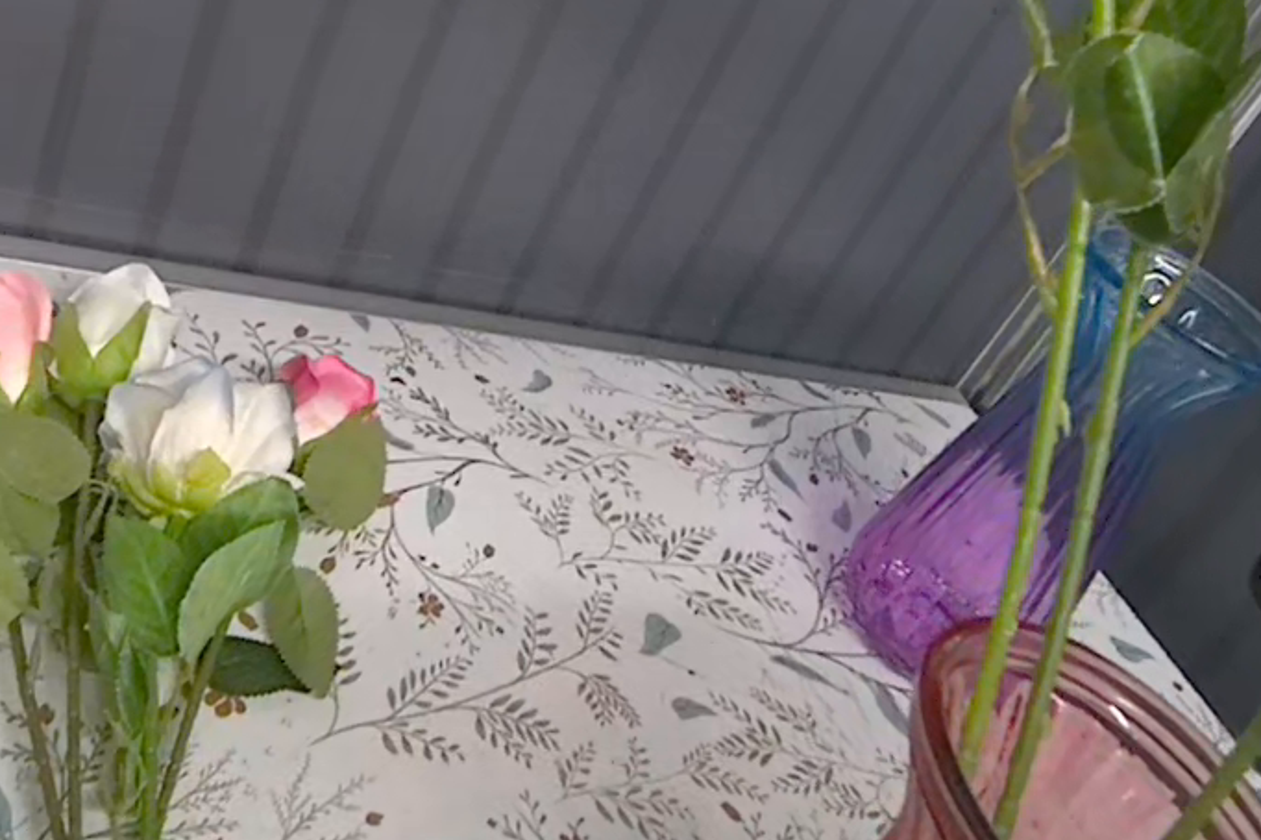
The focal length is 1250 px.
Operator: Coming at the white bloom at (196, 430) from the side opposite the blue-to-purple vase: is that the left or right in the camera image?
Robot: Left.
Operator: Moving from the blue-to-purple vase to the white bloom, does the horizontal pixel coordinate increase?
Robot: No.
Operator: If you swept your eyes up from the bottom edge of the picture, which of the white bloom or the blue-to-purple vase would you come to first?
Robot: The blue-to-purple vase.
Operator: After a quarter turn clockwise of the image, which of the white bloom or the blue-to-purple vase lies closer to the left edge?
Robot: The blue-to-purple vase.
